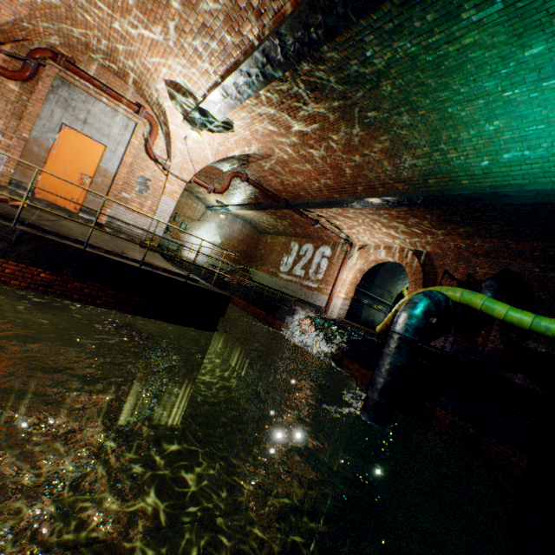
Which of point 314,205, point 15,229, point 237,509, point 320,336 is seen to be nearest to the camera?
point 15,229

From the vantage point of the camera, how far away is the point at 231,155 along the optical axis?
914cm

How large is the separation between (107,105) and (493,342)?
1377 cm

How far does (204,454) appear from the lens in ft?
27.5

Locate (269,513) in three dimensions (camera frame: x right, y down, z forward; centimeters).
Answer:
(-23, 660, 775)

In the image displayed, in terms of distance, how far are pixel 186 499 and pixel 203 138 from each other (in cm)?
1003

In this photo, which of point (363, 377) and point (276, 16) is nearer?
point (276, 16)

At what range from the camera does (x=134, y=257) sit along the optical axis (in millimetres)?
7836

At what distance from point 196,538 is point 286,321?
837 cm

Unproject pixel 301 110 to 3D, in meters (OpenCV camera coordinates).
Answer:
(0.53, -3.74, 6.22)

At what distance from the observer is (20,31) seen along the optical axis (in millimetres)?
6477

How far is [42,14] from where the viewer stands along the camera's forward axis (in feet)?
19.9

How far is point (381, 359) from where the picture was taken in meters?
6.21

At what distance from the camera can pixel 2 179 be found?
6934 millimetres

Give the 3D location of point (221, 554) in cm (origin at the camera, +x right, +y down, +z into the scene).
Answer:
(-126, 626, 627)

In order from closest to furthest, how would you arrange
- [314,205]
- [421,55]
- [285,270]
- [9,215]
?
1. [421,55]
2. [9,215]
3. [314,205]
4. [285,270]

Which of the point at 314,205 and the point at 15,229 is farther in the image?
the point at 314,205

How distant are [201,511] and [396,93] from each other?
10116 millimetres

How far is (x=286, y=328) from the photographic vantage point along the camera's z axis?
13375mm

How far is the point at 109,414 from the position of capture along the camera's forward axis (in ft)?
24.2

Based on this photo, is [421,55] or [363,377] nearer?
[421,55]

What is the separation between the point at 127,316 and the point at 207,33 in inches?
252

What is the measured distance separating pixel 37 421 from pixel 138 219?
5868mm
